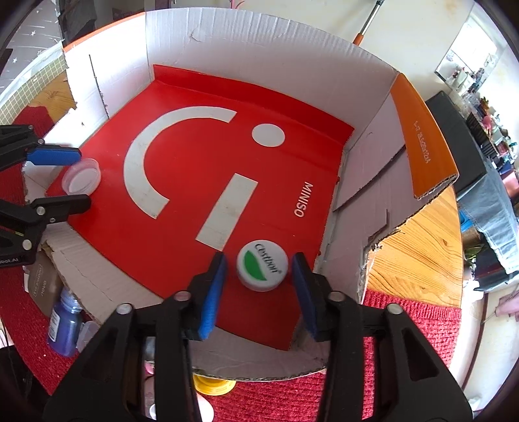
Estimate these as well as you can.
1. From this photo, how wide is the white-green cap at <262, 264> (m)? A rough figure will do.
0.03 m
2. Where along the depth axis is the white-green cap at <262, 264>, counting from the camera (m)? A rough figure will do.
0.11 m
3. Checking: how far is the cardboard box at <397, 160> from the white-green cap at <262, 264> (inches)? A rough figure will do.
4 in
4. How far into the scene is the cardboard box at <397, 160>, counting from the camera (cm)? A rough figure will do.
9 cm
